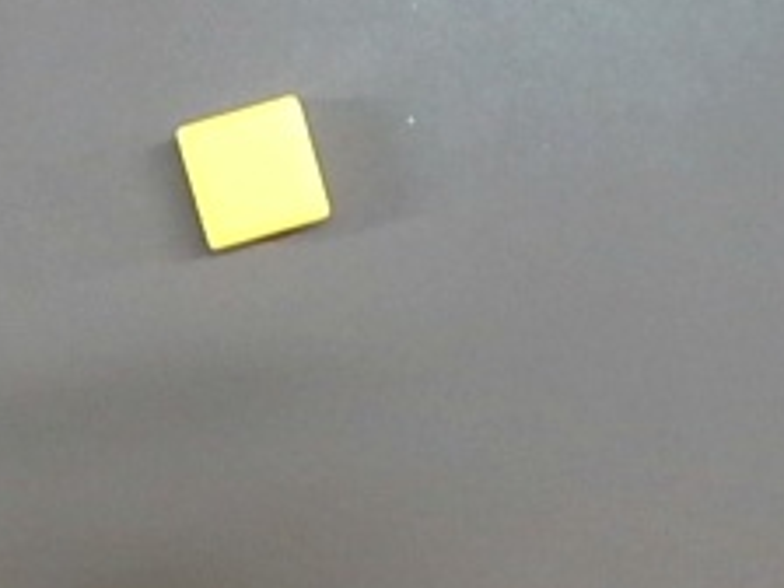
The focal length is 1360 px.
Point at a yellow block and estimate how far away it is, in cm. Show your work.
Pixel: (253, 169)
Opposite edges: (235, 109), (272, 237)
Size in pixels = √((272 - 235)² + (237 - 109)²) = 133 px
Physical size ≈ 5.3 cm
Distance = focal length × physical size / size in pixels = 1360 × 5.3 / 133 = 54.2 cm
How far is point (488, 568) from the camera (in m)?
0.61
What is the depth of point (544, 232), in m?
0.58
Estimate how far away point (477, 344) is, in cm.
59.4
